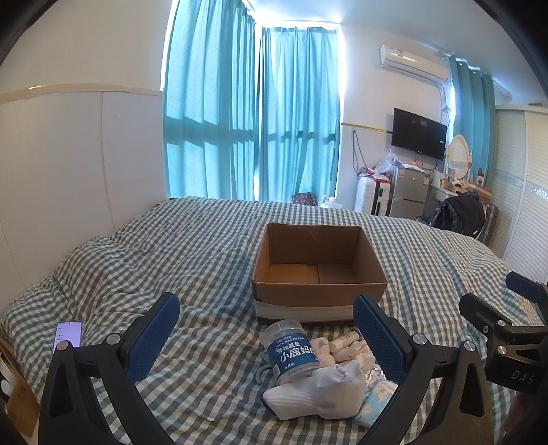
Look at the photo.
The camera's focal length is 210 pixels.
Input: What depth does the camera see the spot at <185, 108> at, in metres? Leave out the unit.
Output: 0.958
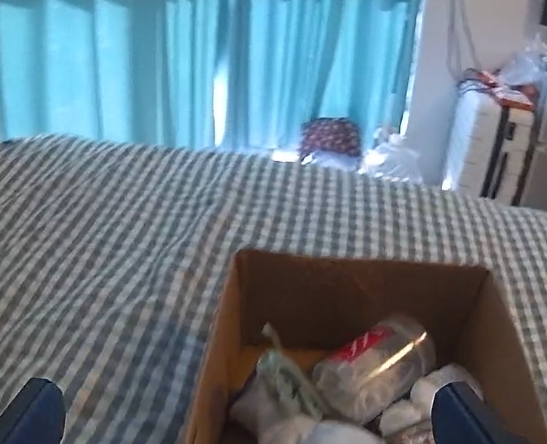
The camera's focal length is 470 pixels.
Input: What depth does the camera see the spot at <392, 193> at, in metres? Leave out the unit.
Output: 0.622
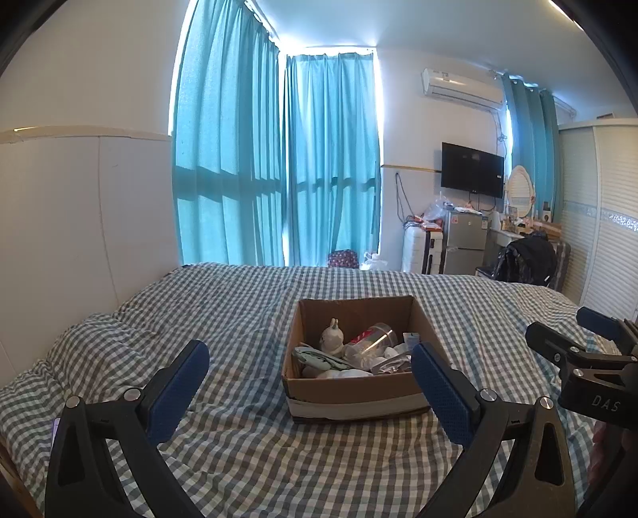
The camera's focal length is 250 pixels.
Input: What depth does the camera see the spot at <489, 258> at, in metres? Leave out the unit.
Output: 1.837
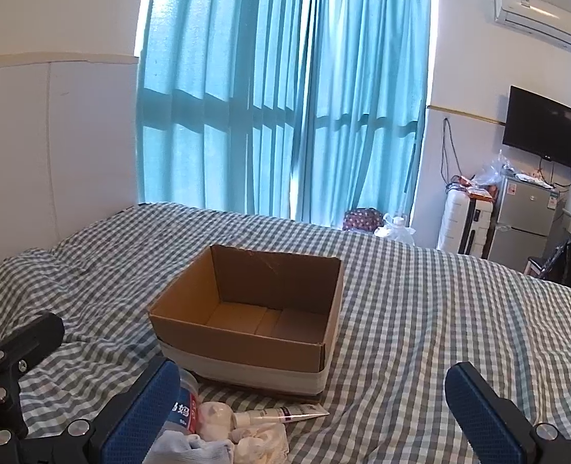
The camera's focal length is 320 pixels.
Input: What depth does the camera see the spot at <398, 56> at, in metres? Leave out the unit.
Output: 2.013
